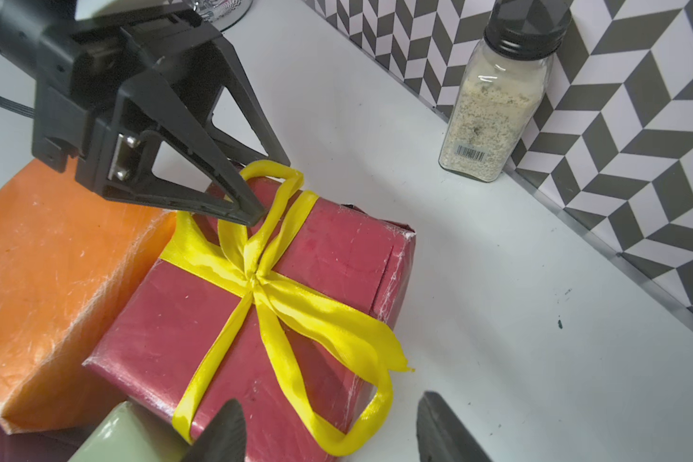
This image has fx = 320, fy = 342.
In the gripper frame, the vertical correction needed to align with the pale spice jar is 8.0cm up.
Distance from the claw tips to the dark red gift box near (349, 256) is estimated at 9.0cm.
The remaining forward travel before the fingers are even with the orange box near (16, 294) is 8.7cm.
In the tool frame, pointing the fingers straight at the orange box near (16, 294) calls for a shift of 16.8cm left and 2.8cm down.
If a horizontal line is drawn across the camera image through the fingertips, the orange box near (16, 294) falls above it.
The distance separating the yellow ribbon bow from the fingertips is 6.0cm.
